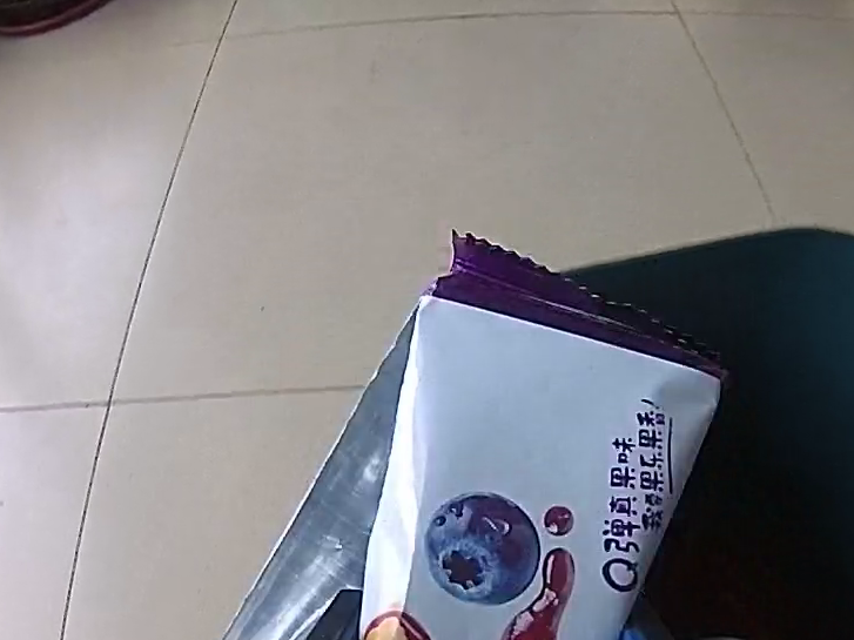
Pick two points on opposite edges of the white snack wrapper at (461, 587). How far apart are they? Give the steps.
True size ≈ 3.8 cm
Endpoints: (366, 565), (623, 625)
Size in the image = √((623 - 366)² + (625 - 565)²) = 264 px
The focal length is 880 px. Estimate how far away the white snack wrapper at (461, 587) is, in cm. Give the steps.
Depth = focal length · true size / size in the image = 880 · 3.8 / 264 = 12.7 cm
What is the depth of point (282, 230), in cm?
78.2
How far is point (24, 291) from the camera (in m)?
0.747
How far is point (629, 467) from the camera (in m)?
0.128
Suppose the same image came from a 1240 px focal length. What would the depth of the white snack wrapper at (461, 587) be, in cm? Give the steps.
Depth = focal length · true size / size in the image = 1240 · 3.8 / 264 = 17.8 cm
